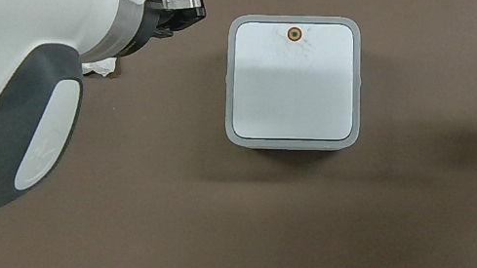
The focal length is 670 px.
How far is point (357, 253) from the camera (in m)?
0.853
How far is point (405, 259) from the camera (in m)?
0.853
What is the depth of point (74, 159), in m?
0.861
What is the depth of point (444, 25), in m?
0.895
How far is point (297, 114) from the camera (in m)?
0.755
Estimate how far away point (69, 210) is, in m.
0.856
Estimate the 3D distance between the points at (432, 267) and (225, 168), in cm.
29.3
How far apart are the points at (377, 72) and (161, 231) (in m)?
0.348
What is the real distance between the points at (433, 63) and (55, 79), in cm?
60.0
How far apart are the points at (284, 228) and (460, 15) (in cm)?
36.6
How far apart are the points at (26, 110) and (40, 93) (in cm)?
1.2
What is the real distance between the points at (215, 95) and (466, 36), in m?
0.344
